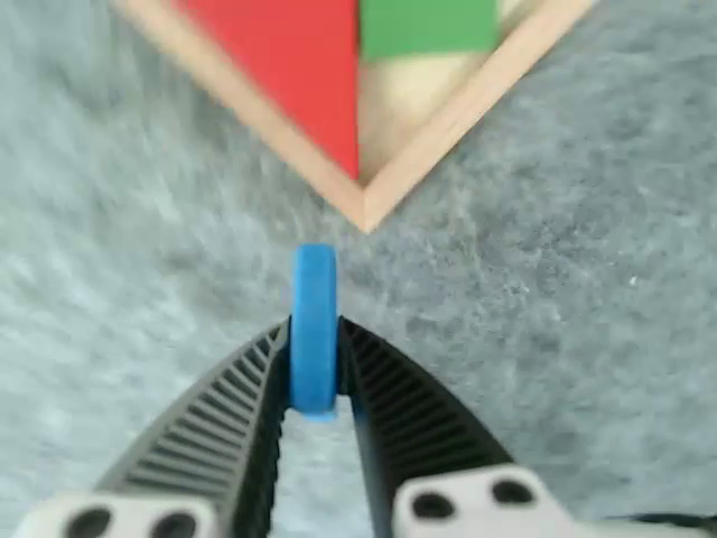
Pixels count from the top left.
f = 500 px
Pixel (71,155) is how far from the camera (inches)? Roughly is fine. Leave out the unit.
6
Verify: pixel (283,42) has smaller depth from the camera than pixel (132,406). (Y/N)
Y
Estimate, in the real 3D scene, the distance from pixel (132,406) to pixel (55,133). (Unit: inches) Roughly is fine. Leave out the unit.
4
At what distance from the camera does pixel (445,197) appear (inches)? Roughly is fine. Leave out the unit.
6
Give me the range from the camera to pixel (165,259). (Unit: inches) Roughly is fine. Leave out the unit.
7
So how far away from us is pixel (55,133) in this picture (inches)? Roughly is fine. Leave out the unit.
6
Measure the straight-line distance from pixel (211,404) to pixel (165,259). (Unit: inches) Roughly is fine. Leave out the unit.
4
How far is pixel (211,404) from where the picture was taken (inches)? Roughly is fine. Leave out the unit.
4
